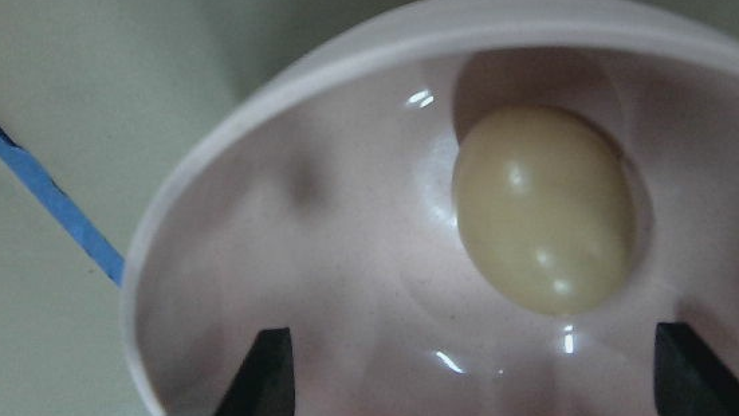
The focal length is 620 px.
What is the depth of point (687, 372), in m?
0.128
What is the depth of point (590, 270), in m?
0.146
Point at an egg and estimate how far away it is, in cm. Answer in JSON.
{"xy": [541, 187], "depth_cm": 14.2}
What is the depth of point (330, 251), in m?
0.168
